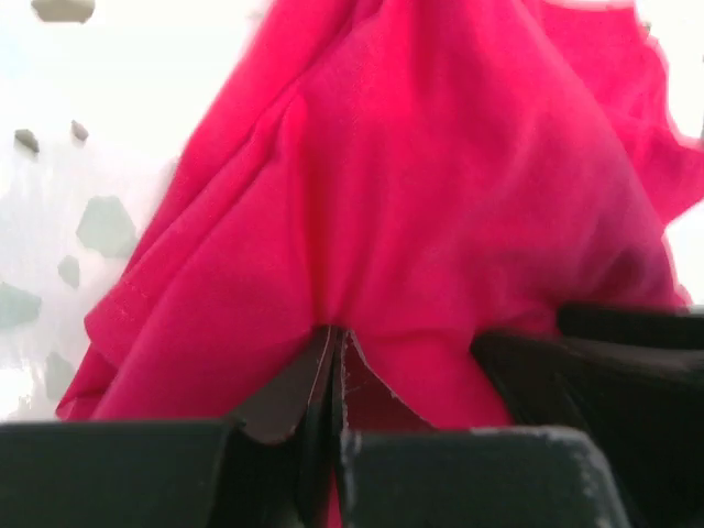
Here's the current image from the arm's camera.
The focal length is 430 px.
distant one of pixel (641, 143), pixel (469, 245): pixel (641, 143)
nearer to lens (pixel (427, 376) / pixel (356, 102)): pixel (356, 102)
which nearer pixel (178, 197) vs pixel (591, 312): pixel (178, 197)
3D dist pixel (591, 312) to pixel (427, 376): 8 centimetres
